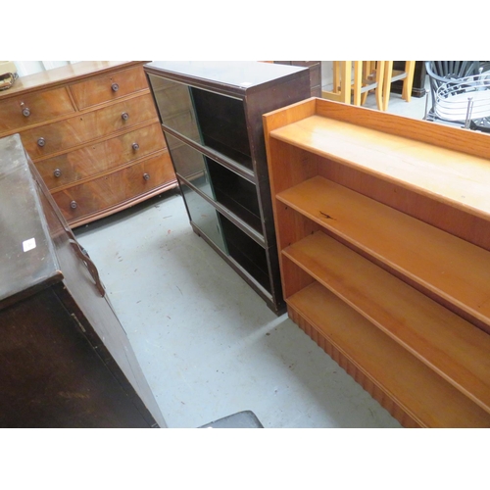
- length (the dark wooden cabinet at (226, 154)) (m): 1.11
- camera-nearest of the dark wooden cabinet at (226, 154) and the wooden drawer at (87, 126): dark wooden cabinet
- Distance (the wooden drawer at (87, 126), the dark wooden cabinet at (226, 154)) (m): 0.97
